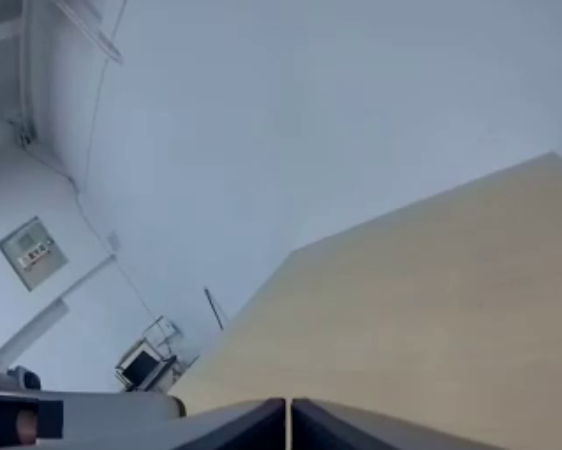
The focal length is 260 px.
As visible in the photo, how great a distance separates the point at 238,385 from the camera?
482 millimetres

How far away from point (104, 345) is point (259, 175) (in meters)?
2.27

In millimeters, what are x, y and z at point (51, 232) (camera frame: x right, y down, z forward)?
(-2176, -18, 2102)

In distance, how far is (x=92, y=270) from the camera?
223.3cm

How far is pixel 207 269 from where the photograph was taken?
5.391ft

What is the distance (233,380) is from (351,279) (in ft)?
1.17

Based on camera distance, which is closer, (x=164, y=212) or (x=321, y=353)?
(x=321, y=353)

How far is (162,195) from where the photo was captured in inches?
58.83

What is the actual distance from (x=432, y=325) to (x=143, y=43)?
1.43m

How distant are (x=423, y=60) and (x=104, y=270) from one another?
281.8 centimetres

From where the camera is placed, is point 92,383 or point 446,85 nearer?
point 446,85

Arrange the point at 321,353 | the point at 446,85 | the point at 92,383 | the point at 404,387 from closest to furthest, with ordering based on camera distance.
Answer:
the point at 404,387 < the point at 321,353 < the point at 446,85 < the point at 92,383

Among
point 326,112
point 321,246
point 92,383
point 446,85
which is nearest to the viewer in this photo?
point 446,85

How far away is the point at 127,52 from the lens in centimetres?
109.8

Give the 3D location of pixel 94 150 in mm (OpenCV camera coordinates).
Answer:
(-1329, -575, 1707)

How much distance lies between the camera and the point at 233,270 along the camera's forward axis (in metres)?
1.50

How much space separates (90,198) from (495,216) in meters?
2.76

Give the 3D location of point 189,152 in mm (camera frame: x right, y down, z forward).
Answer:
(-422, -343, 1213)

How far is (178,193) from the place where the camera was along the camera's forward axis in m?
1.41

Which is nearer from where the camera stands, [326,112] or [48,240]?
[326,112]

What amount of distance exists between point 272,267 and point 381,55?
98.1 cm

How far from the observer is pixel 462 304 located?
12.74 inches

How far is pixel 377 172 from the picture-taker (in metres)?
0.80
